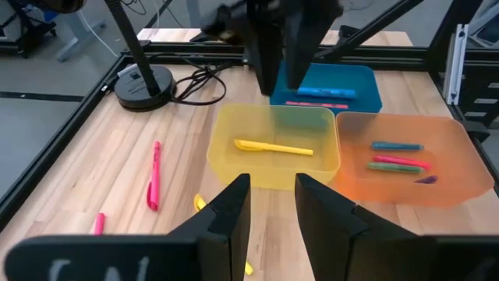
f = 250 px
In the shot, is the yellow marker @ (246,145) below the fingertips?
No.
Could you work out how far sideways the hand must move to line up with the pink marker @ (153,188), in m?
Left by 0.165 meters.
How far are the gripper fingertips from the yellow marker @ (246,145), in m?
0.332 meters.
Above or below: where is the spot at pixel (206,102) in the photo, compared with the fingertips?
Above.
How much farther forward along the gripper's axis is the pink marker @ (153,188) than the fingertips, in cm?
24.8 centimeters.
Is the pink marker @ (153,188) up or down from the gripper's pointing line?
Down.
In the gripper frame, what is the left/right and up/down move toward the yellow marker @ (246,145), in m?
Left by 0.020 meters, down by 0.099 meters.
